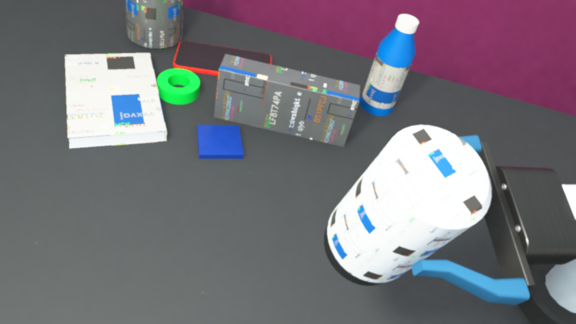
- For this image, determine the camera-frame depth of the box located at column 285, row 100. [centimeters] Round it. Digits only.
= 72
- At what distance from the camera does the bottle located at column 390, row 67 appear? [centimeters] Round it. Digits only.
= 77
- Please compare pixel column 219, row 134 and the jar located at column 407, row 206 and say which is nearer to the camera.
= jar located at column 407, row 206
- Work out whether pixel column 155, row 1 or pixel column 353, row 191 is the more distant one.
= pixel column 155, row 1
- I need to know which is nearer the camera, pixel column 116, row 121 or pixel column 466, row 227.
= pixel column 466, row 227
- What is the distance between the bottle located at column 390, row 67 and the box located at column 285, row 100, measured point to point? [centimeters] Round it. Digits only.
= 17
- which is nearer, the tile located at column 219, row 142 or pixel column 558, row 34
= tile located at column 219, row 142
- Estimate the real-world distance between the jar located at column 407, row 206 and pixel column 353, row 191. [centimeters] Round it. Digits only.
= 7
